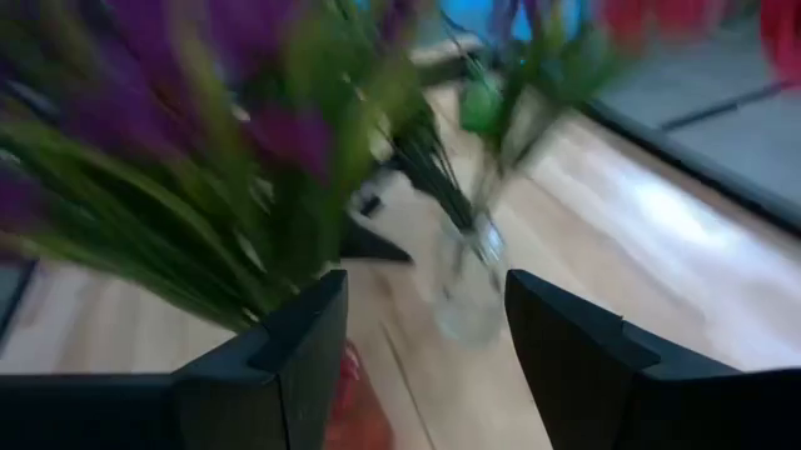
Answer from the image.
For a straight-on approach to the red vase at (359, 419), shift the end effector 3.4 cm to the left and 14.1 cm down.
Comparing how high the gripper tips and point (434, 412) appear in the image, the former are higher.
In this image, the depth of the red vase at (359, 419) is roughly 24.3 cm.
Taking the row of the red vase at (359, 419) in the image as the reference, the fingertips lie above it.
